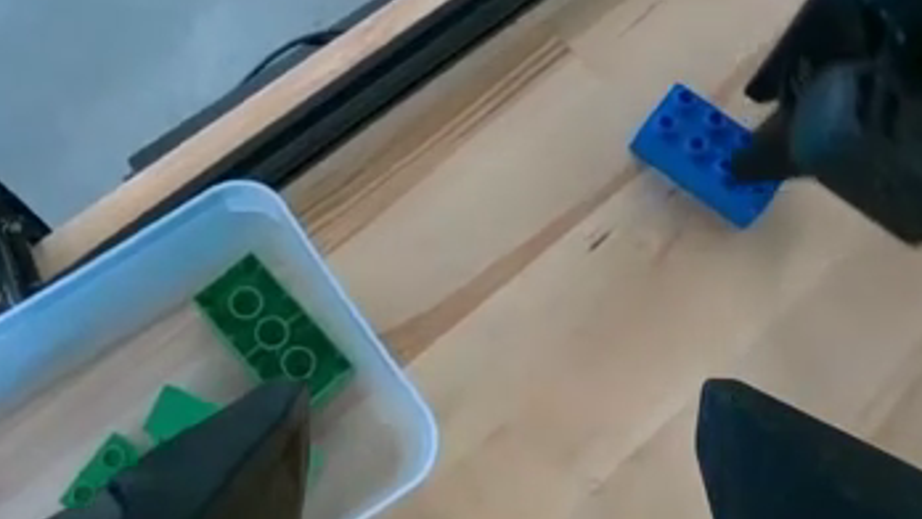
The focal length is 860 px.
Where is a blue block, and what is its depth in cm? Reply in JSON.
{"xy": [690, 136], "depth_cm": 37.6}
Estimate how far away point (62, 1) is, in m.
1.376
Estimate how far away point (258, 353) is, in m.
0.341
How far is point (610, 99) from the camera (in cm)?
40.5
